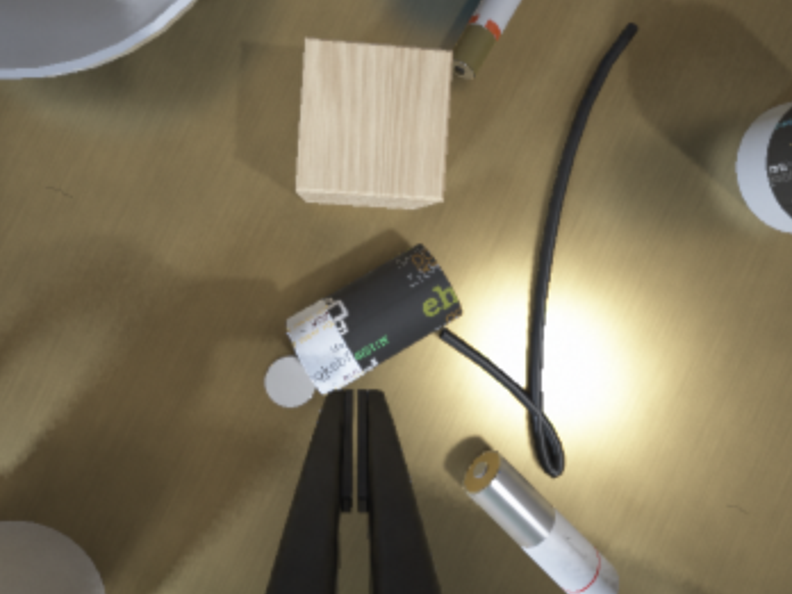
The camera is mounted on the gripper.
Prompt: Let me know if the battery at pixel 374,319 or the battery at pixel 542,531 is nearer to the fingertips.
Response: the battery at pixel 374,319

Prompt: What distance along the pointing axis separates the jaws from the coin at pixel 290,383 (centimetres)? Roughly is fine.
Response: around 5 cm

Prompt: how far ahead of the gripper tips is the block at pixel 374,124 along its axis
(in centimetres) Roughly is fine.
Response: around 5 cm

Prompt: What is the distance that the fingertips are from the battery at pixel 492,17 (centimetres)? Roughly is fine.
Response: around 16 cm

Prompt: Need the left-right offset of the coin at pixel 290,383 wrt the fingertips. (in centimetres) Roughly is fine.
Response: 3 cm left

